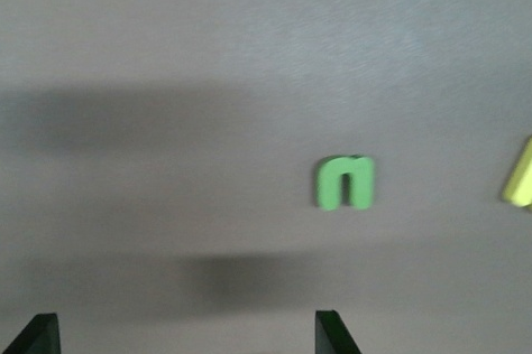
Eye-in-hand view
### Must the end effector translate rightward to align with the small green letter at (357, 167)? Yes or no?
yes

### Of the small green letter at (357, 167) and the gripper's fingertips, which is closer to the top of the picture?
the small green letter at (357, 167)

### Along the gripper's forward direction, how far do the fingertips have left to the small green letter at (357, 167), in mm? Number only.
34

